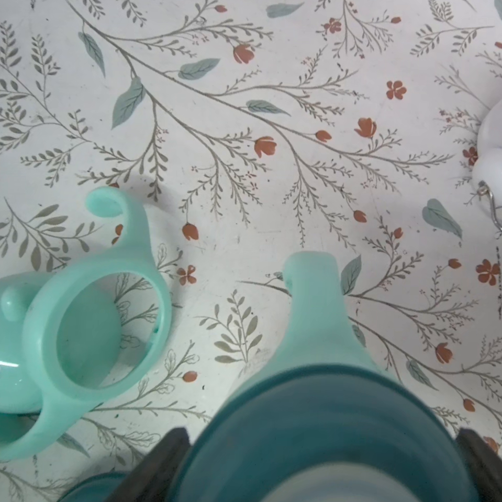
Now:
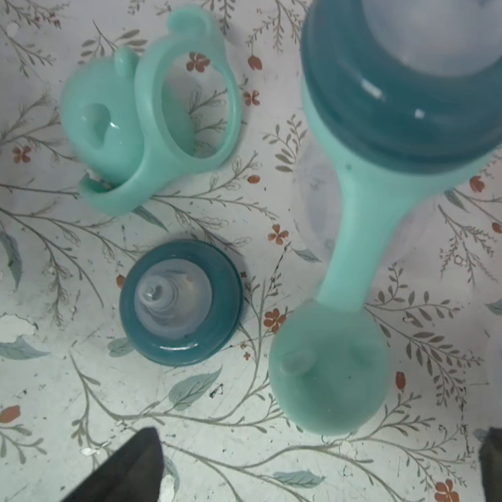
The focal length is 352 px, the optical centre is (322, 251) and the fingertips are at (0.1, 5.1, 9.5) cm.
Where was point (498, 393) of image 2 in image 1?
out of view
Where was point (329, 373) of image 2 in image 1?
out of view
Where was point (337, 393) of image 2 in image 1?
out of view
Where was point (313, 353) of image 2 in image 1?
out of view
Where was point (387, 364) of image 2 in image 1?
out of view
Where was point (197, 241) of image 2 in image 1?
[122, 467]
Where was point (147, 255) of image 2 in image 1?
[64, 495]
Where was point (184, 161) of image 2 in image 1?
[91, 398]
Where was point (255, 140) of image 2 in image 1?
[191, 326]
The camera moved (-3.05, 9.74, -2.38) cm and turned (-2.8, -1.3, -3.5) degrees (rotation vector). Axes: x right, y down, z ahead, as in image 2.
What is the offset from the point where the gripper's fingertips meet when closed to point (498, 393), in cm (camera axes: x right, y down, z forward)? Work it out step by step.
Match in image 1: out of view, so can't triangulate
Estimated depth ≈ 21.6 cm
Right of the camera ≈ 10.8 cm
Down from the camera ≈ 8.2 cm
Offset = (right, down, depth) − fingertips = (10.8, 8.2, 21.6) − (0.1, 5.1, 9.5) = (10.7, 3.1, 12.1) cm
If I closed now, would that point be between the fingertips? no
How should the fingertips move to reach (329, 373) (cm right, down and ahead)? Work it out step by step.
Match in image 1: out of view, so can't triangulate
Estimated depth ≈ 16.4 cm
Right of the camera ≈ 0.3 cm
Down from the camera ≈ 5.3 cm
Offset = (right, down, depth) − fingertips = (0.3, 5.3, 16.4) − (0.1, 5.1, 9.5) = (0.2, 0.2, 6.9) cm
If I closed now, would that point be between the fingertips? no
